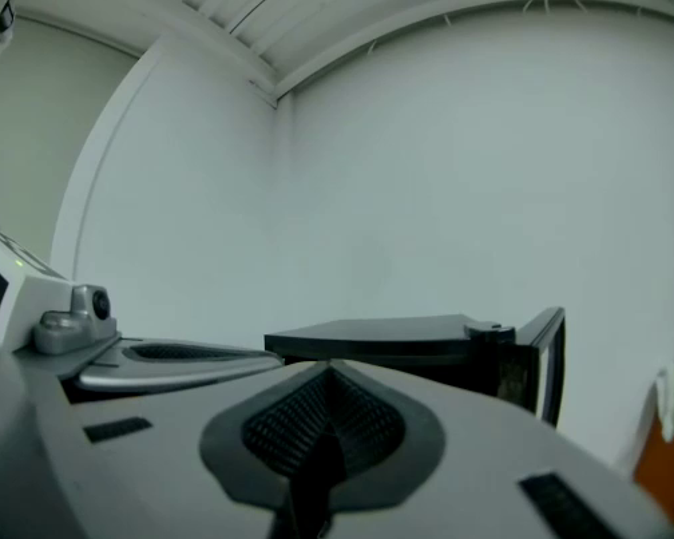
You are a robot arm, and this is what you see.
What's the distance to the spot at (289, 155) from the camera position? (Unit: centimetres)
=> About 116.8 centimetres.
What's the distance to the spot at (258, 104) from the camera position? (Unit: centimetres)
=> About 112.3 centimetres.
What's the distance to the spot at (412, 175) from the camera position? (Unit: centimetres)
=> About 81.7 centimetres.
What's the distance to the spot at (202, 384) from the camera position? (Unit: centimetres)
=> About 7.3 centimetres.
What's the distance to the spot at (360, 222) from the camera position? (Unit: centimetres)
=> About 92.6 centimetres.
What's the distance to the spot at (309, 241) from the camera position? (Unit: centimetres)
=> About 104.7 centimetres.
